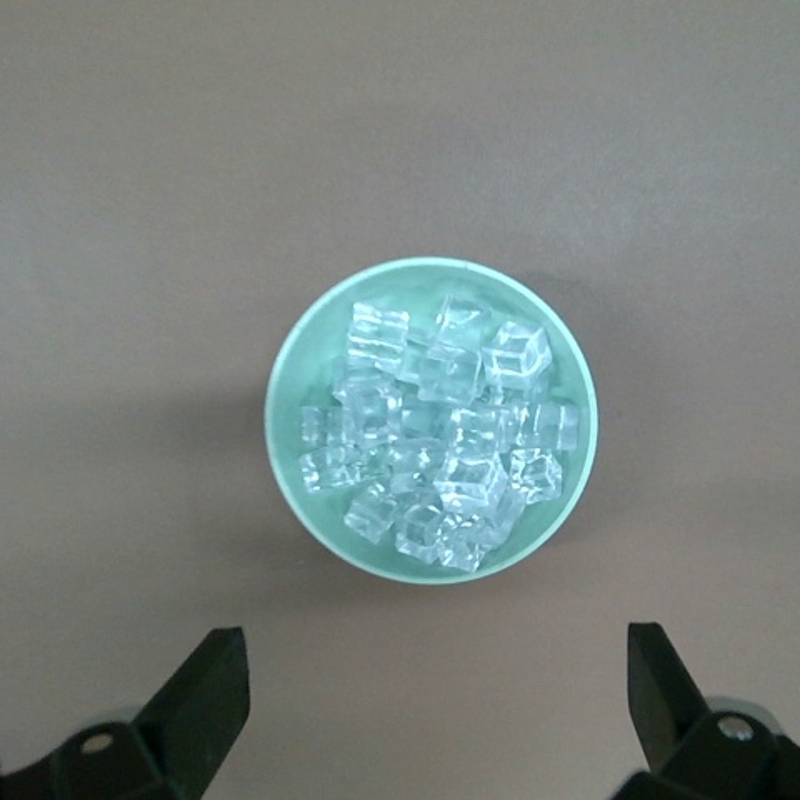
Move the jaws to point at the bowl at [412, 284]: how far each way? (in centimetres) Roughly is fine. left: 2, up: 10
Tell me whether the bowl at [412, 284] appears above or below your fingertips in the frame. Above
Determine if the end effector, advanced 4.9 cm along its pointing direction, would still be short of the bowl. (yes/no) Yes
